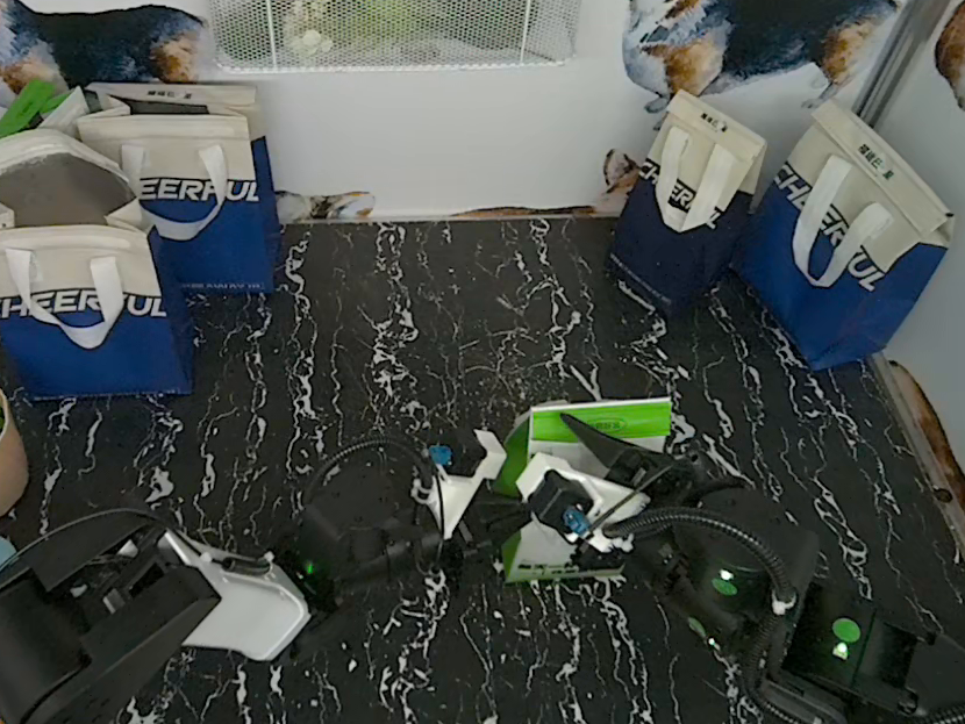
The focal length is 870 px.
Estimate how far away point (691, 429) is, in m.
1.02
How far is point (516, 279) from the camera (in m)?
1.18
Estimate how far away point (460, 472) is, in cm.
71.6
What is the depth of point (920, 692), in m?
0.52
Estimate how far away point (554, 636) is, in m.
0.87
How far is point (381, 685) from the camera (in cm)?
84.0
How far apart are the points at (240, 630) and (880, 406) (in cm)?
83.9
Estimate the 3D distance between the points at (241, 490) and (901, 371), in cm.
84.6
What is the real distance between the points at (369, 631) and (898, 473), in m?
0.63
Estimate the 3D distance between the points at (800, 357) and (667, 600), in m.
0.59
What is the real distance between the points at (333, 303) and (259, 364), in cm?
13.1
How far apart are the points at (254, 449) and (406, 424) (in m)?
0.18
